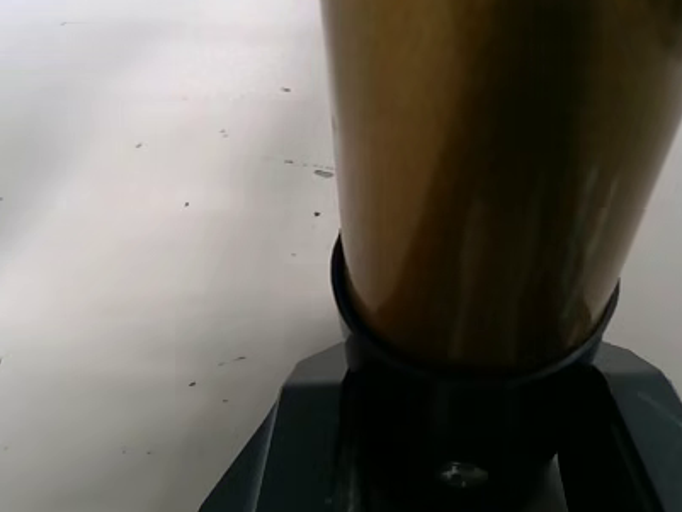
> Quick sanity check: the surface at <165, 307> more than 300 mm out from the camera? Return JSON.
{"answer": false}
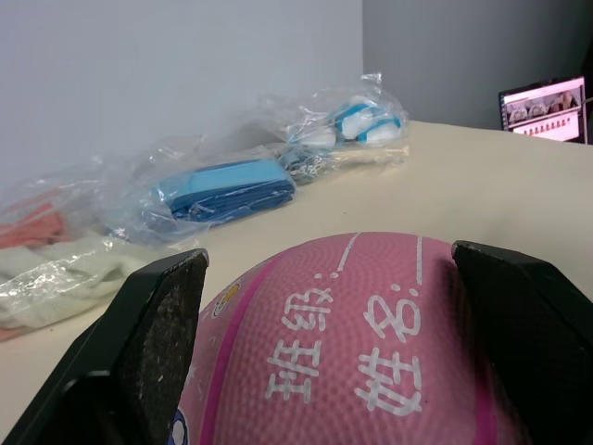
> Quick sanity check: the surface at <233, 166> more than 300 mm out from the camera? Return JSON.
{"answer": true}
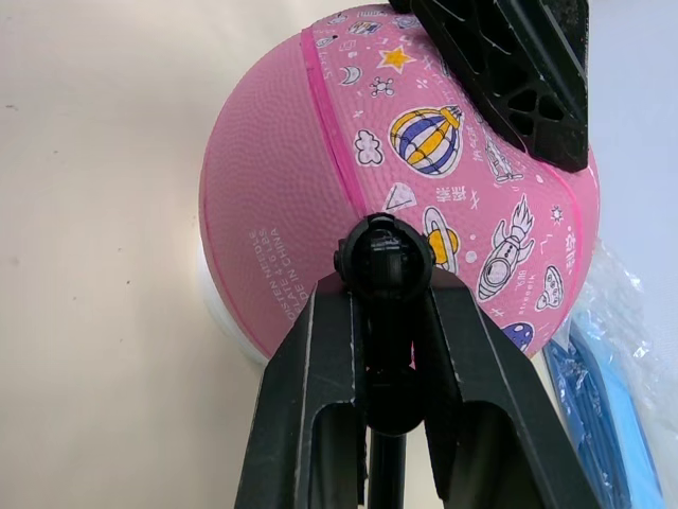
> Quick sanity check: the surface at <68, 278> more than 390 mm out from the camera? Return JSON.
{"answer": false}
